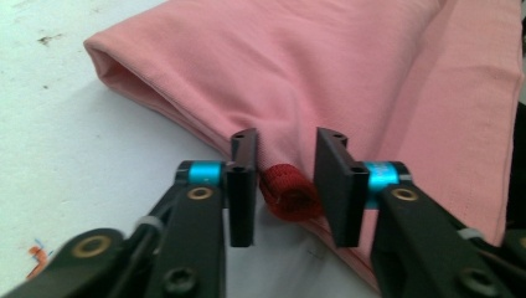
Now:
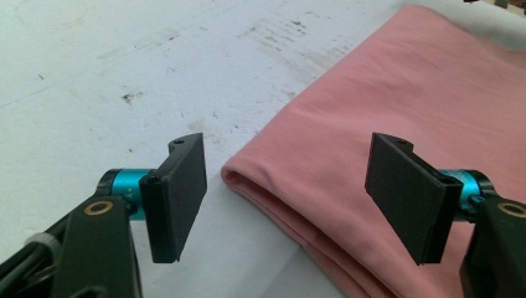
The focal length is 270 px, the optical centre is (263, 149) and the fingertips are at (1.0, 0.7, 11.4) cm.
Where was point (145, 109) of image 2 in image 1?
[64, 49]
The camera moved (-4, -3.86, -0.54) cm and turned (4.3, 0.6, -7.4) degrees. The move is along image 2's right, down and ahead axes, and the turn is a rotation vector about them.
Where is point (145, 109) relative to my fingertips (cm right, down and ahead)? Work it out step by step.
In image 1: (64, 49)
Lens distortion: small
Corrected for the turn = (64, 49) rotated by (-4.3, -0.6, 7.4) degrees = (78, 47)
Shift in x = 78 - 145 = -67 px
Pixels from centre = 78 - 263 = -185 px
Depth = (focal length * move right - pixels from centre * move ahead) / shift = (270 * (-4) - (-185) * (-0.54)) / (-67) = (-1080 - 99.9) / (-67) = -1179.9 / (-67) = 17.6 cm
Right of the camera = (x - centre x) * depth / focal length = (145 - 263) * 17.6 / 270 = -7.7 cm
Down from the camera = (y - centre y) * depth / focal length = (109 - 149) * 17.6 / 270 = -2.6 cm
From the fingertips = (right, down, depth) - fingertips = (-7.7, -2.6, 17.6) - (1.0, 0.7, 11.4) = (-8.7, -3.3, 6.2) cm
Would closing now pinch that exact spot? no
